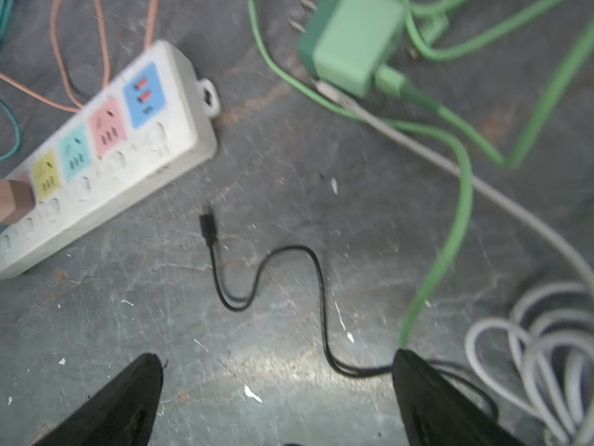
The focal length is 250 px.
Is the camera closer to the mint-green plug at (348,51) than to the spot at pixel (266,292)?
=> Yes.
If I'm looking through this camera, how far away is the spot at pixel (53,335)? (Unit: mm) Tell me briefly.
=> The spot at pixel (53,335) sits 246 mm from the camera.
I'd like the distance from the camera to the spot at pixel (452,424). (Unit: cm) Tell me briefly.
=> Relative to the camera, the spot at pixel (452,424) sits at a depth of 7.0 cm.
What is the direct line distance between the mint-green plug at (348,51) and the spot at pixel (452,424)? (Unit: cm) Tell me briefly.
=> From the mint-green plug at (348,51) to the spot at pixel (452,424) it is 15.1 cm.
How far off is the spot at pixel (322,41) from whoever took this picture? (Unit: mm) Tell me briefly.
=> From the lens, the spot at pixel (322,41) is about 138 mm away.
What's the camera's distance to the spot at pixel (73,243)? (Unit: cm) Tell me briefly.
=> Seen from the camera, the spot at pixel (73,243) lies at a depth of 23.7 cm.
